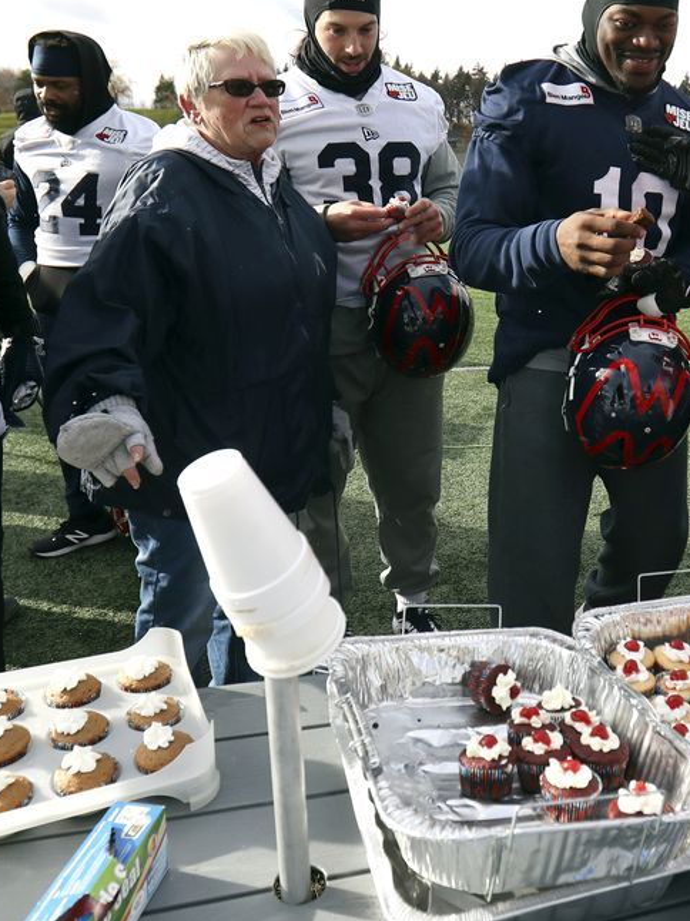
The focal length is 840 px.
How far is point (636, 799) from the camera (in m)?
1.213
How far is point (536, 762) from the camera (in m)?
1.415
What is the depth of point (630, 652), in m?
1.719
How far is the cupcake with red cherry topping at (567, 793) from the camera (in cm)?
135.1
